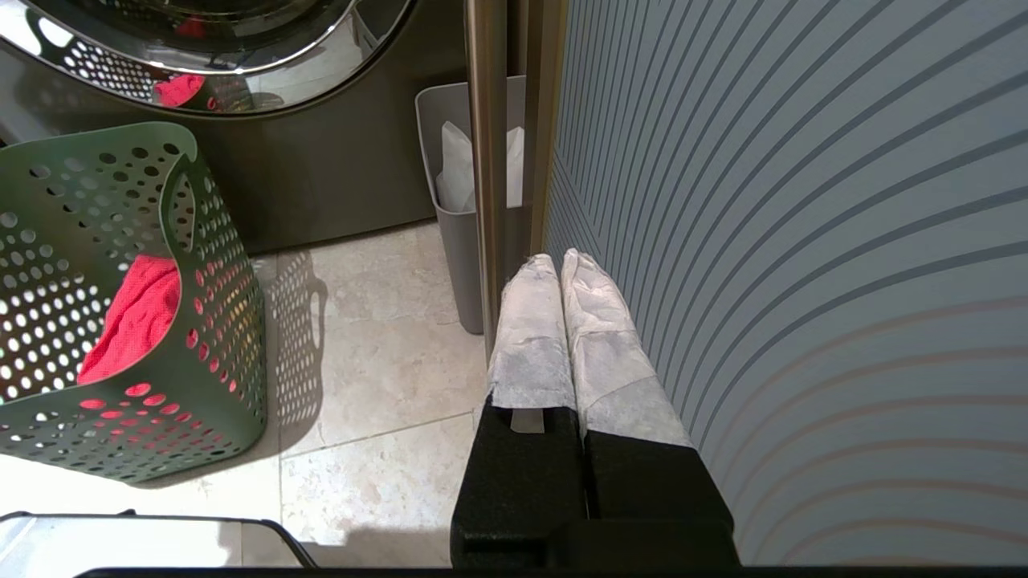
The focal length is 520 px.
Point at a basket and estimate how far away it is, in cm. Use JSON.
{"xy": [201, 385], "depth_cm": 58.6}
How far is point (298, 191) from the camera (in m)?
0.831
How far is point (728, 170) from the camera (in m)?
0.226
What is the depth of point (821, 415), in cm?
20.4
